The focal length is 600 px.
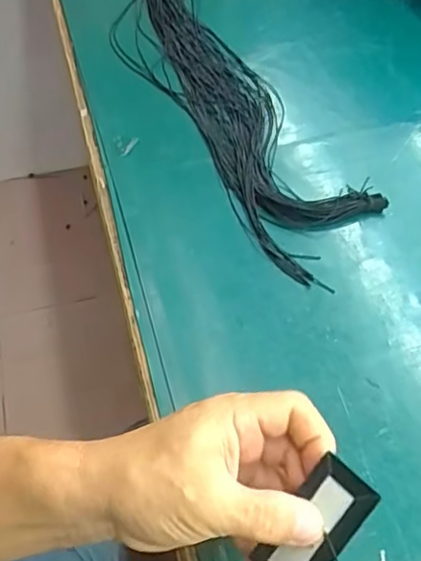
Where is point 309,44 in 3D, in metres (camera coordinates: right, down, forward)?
(0.111, -0.265, 0.665)

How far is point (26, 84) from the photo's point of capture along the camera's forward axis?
1.421 metres

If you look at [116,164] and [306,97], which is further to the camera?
[306,97]

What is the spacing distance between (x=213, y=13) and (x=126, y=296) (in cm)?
39.6

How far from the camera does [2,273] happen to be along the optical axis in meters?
1.455

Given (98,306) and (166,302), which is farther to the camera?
(98,306)

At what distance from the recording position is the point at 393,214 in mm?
524

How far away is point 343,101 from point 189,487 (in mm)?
442

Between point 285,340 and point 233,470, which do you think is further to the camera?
point 285,340

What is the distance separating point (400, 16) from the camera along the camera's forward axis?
2.259ft

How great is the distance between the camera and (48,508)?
1.043ft

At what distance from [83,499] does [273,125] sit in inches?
15.63

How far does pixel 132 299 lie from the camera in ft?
1.550

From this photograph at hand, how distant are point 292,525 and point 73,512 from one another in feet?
0.365

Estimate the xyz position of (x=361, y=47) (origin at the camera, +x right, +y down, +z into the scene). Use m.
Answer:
(0.167, -0.257, 0.654)

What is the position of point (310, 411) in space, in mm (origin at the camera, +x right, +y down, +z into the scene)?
(54, 70, 330)

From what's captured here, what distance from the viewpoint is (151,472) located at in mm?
302

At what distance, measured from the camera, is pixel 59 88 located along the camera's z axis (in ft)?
4.744

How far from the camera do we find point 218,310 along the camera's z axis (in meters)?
0.461

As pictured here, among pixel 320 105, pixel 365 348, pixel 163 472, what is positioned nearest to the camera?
pixel 163 472

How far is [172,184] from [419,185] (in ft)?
0.733

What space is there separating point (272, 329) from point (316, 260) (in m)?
0.077

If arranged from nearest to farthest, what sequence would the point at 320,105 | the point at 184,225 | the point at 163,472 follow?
the point at 163,472 < the point at 184,225 < the point at 320,105
